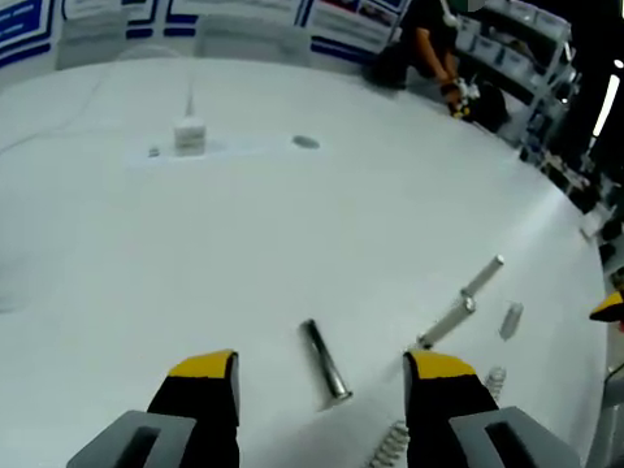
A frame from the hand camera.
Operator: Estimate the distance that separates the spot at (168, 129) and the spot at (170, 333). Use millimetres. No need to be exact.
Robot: 283 mm
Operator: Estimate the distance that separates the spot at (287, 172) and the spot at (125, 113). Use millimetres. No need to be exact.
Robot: 281 mm
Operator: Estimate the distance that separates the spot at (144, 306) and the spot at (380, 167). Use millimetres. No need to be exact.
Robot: 361 mm
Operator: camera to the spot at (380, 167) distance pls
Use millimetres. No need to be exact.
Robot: 404 mm
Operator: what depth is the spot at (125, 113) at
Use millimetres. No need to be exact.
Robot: 323 mm
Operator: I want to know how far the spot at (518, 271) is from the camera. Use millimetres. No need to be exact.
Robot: 321 mm
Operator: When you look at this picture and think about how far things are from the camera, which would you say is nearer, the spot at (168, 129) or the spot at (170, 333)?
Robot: the spot at (170, 333)
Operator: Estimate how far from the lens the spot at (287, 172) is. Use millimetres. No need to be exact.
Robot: 317 mm
